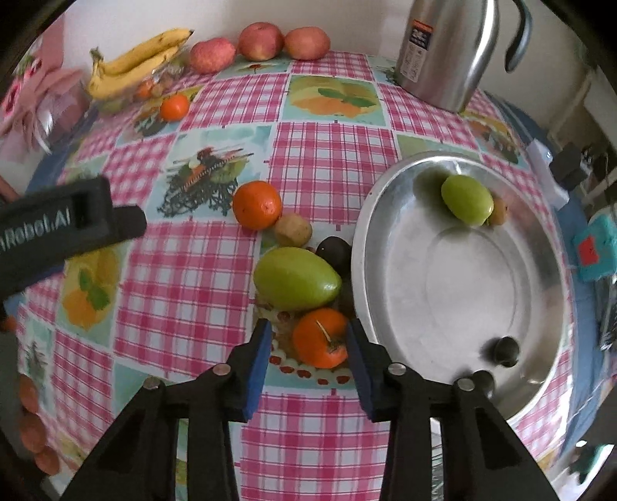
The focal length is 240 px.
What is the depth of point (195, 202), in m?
0.184
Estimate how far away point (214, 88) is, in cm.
24.3
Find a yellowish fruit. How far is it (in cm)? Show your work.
Location: (292, 231)
Edges: (273, 228), (312, 231)
Size in the image = √((312 - 273)² + (231 - 228)²) = 39 px
Physical size ≈ 2.6 cm
Distance from the camera = focal length · physical size / size in the image = 240 · 2.6 / 39 = 16.0 cm
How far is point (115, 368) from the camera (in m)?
0.136
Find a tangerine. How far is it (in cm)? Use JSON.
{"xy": [257, 205], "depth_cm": 14.9}
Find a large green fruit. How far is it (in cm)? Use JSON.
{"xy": [295, 278], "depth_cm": 13.0}
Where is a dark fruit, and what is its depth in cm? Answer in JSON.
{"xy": [334, 251], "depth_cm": 15.0}
